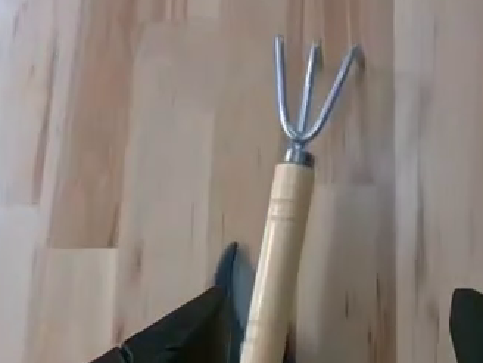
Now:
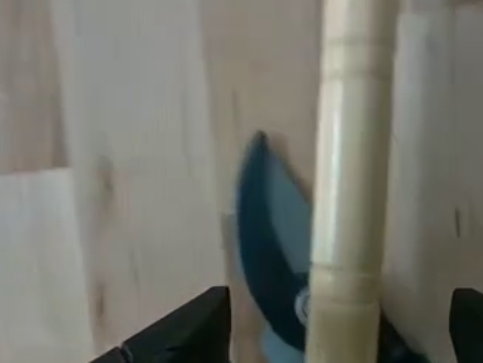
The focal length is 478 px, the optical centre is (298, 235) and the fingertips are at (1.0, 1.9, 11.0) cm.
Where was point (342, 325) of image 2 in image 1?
[260, 356]
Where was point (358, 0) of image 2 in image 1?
[288, 181]
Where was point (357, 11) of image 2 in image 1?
[286, 186]
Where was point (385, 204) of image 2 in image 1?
[294, 293]
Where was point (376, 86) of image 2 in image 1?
[293, 226]
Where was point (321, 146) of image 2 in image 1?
[261, 255]
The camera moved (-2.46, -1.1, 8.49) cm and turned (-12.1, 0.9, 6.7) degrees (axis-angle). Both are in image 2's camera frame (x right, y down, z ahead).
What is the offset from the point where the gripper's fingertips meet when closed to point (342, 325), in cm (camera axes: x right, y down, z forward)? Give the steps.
In image 1: (260, 356)
Lens distortion: small
Corrected for the turn = (260, 356) rotated by (12.1, -0.9, -6.7) degrees = (262, 257)
Parallax in x = 262 − 342 = -80 px
Pixels from centre = 262 − 298 = -36 px
Depth = (focal length × move right − pixels from centre × move ahead) / parallax = (478 × (-2.46) − (-36) × 8.49) / (-80) = (-1175.88 − (-305.64)) / (-80) = -870.24 / (-80) = 10.9 cm
Right of the camera = (x − centre x) × depth / focal length = (342 − 298) × 10.9 / 478 = 1.0 cm
Down from the camera = (y − centre y) × depth / focal length = (325 − 235) × 10.9 / 478 = 2.1 cm
Offset = (right, down, depth) − fingertips = (1.0, 2.1, 10.9) − (1.0, 1.9, 11.0) = (0.0, 0.2, -0.1) cm
Between the fingers? yes
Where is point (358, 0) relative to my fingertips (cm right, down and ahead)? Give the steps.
In image 1: (288, 181)
Lens distortion: small
Corrected for the turn = (288, 181) rotated by (12.1, -0.9, -6.7) degrees = (267, 77)
Parallax in x = 267 − 358 = -91 px
Pixels from centre = 267 − 298 = -31 px
Depth = (focal length × move right − pixels from centre × move ahead) / parallax = (478 × (-2.46) − (-31) × 8.49) / (-91) = (-1175.88 − (-263.19)) / (-91) = -912.69 / (-91) = 10.0 cm
Right of the camera = (x − centre x) × depth / focal length = (358 − 298) × 10.0 / 478 = 1.3 cm
Down from the camera = (y − centre y) × depth / focal length = (0 − 235) × 10.0 / 478 = -4.9 cm
Offset = (right, down, depth) − fingertips = (1.3, -4.9, 10.0) − (1.0, 1.9, 11.0) = (0.3, -6.8, -1.0) cm
Between the fingers? no
